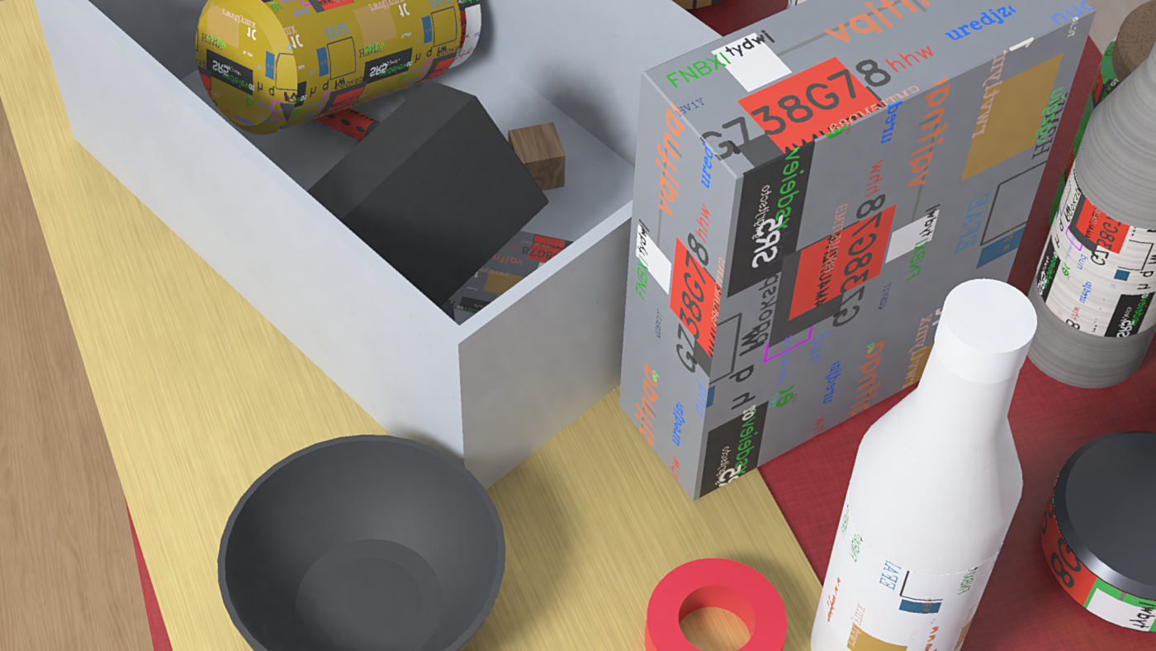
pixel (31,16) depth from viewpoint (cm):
100.2
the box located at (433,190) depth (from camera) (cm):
80.7
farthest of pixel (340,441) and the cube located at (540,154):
cube located at (540,154)
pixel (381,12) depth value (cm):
89.1
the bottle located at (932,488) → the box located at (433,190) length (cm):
27.2
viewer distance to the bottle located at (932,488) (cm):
64.5
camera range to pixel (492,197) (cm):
82.4
